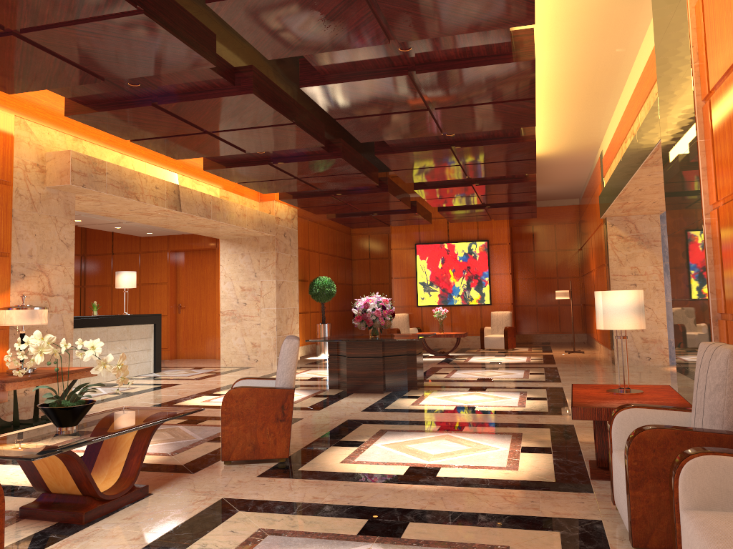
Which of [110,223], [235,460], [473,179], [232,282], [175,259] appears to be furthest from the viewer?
[175,259]

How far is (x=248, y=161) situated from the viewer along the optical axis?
9.29 meters

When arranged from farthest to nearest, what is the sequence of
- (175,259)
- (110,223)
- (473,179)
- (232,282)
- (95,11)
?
1. (175,259)
2. (232,282)
3. (110,223)
4. (473,179)
5. (95,11)

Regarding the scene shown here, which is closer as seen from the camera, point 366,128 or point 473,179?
point 366,128

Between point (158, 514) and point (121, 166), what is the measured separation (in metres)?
5.84

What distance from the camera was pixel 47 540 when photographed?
11.1 ft

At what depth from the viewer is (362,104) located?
6.54 m

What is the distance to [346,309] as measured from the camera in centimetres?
1940

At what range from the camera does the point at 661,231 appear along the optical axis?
11.7 m

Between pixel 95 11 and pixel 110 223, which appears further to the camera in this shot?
pixel 110 223

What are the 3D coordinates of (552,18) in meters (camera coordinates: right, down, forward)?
(1.96, -2.44, 6.70)

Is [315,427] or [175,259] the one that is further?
[175,259]

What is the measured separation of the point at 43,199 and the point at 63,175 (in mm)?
382

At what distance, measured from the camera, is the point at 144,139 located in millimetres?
7719

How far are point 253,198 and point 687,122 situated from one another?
9624 millimetres

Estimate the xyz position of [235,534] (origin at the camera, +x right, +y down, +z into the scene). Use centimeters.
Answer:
(-70, 154, 341)

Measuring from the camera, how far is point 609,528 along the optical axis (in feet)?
11.0

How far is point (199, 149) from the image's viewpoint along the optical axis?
8.21 metres

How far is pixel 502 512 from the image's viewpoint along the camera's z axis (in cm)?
366

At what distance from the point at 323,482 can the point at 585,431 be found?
2.75 metres

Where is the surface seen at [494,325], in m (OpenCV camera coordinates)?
(3.29, 1.96, 16.24)

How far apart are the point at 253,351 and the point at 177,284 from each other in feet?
11.9

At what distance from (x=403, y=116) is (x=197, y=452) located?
403 cm
